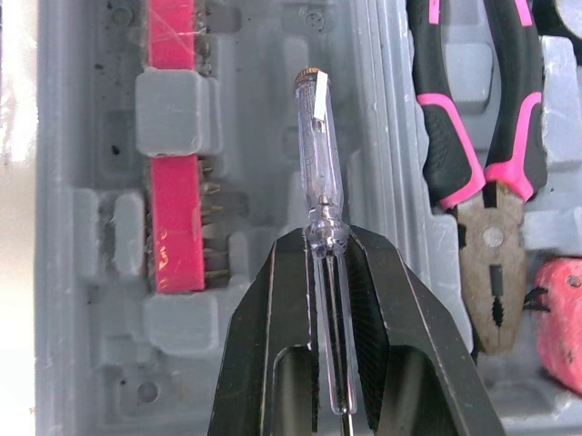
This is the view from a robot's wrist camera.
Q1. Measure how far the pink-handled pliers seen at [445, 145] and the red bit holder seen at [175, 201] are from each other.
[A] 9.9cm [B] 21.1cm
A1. [A]

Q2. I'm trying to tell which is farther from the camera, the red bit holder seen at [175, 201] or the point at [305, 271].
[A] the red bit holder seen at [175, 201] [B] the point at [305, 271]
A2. [A]

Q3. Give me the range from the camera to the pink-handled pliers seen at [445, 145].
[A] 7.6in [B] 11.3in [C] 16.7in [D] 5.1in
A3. [D]

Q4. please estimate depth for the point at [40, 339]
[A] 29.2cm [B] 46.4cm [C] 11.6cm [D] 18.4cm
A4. [C]

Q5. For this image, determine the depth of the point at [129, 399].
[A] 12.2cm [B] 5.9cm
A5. [A]

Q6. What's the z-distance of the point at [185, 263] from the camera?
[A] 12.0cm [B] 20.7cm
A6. [A]

